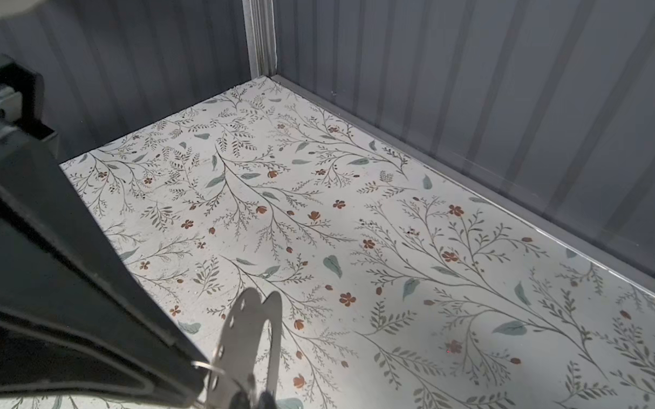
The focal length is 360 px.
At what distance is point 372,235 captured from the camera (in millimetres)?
478

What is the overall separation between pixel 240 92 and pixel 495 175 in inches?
19.14

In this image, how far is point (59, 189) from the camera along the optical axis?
8.4 cm

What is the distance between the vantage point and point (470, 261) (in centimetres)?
45.8

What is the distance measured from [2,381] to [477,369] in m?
0.37

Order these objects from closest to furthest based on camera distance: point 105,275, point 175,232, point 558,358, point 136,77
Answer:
1. point 105,275
2. point 558,358
3. point 175,232
4. point 136,77

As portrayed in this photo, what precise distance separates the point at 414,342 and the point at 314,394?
0.11 meters

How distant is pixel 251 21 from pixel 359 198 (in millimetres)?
479

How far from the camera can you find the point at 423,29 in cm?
54.0

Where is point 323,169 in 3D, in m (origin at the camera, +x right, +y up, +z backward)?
(-0.012, 0.051, -0.571)

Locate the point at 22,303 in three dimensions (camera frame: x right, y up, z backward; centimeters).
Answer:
(-6.5, -2.0, -6.7)

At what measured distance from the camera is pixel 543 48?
450 mm

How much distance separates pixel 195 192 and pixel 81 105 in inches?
12.12

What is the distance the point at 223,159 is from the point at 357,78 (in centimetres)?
27.6

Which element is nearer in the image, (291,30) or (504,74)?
(504,74)

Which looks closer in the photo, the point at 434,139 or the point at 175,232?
the point at 175,232

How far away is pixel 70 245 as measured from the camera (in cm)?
8.0

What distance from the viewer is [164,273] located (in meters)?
0.42

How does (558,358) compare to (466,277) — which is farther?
(466,277)

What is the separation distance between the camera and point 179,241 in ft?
1.51

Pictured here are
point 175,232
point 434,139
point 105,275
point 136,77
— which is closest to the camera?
point 105,275

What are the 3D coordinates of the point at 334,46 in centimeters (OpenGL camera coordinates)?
(0.6, 26.9, -67.6)

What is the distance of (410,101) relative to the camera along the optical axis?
23.99 inches
